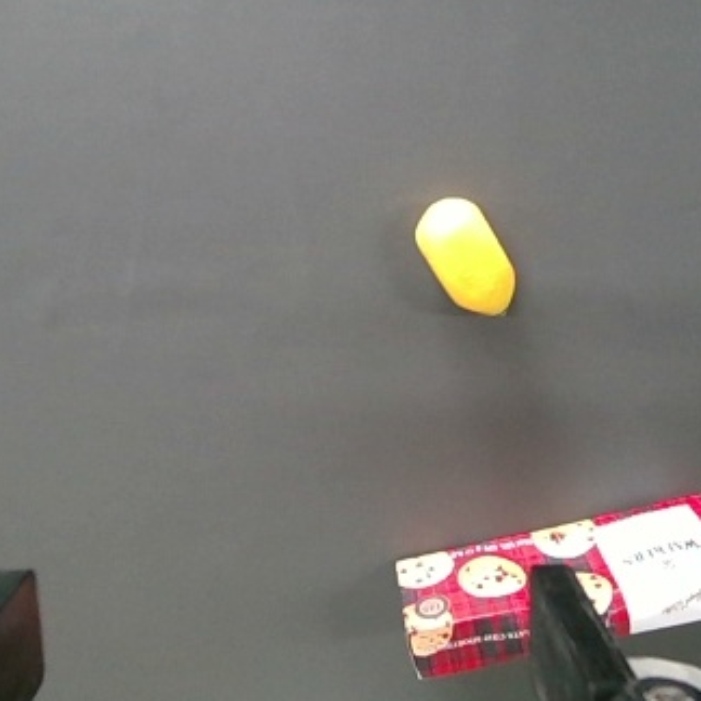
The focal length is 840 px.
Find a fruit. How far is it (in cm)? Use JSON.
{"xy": [464, 258], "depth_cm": 56.1}
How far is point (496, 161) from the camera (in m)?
0.570
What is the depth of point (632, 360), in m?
0.601
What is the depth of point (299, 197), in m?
0.575
